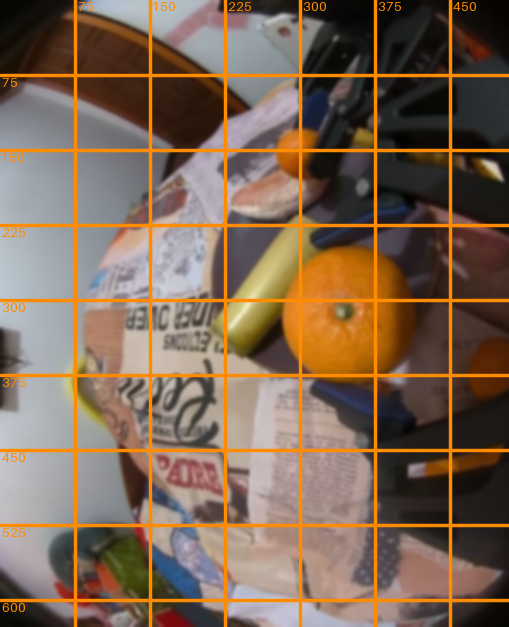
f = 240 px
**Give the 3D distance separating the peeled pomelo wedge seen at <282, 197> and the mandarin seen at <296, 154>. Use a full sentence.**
The straight-line distance between the peeled pomelo wedge seen at <282, 197> and the mandarin seen at <296, 154> is 0.061 m.

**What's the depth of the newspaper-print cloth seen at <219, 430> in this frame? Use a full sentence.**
By my estimate, the newspaper-print cloth seen at <219, 430> is 0.204 m from the camera.

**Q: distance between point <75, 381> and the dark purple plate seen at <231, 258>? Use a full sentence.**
The distance of point <75, 381> from the dark purple plate seen at <231, 258> is about 1.252 m.

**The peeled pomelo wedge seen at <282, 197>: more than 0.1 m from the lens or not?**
yes

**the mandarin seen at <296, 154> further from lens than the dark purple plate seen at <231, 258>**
no

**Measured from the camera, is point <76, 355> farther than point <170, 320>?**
yes

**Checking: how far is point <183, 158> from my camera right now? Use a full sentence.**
Point <183, 158> is at a depth of 1.793 m.

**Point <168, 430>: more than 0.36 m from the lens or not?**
no

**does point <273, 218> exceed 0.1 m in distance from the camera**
yes

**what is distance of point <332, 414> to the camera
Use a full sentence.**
From the lens, point <332, 414> is about 0.142 m away.

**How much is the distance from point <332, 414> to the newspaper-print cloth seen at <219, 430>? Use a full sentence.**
The distance separating point <332, 414> and the newspaper-print cloth seen at <219, 430> is roughly 0.112 m.

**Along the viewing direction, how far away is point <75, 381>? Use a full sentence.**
The distance from the camera to point <75, 381> is 0.978 m.

